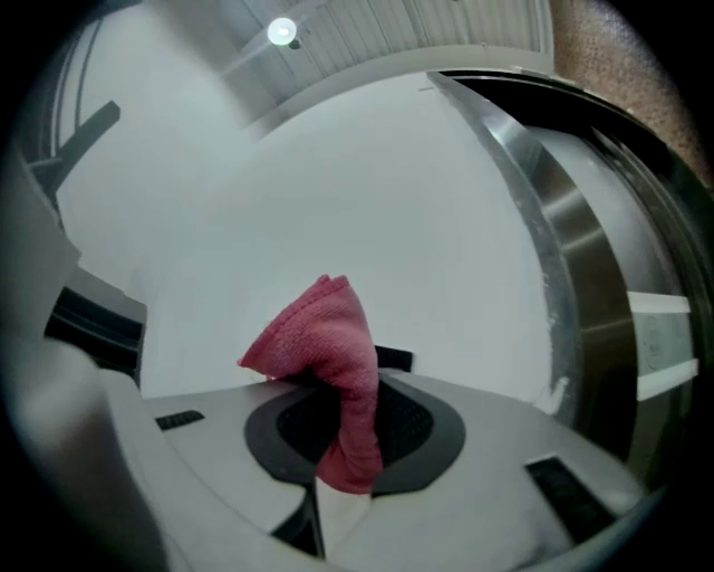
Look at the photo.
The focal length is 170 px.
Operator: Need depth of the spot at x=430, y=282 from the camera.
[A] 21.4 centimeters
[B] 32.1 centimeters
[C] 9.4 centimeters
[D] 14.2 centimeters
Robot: [D] 14.2 centimeters
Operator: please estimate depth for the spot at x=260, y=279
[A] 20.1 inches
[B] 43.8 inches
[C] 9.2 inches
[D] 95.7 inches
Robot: [C] 9.2 inches
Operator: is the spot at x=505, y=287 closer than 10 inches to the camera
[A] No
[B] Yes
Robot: [B] Yes
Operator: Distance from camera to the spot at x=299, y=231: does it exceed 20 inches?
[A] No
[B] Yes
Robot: [A] No
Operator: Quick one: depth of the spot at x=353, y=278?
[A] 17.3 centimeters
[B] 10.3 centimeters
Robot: [A] 17.3 centimeters
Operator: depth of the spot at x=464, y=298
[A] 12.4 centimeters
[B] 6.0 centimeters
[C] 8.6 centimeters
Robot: [A] 12.4 centimeters
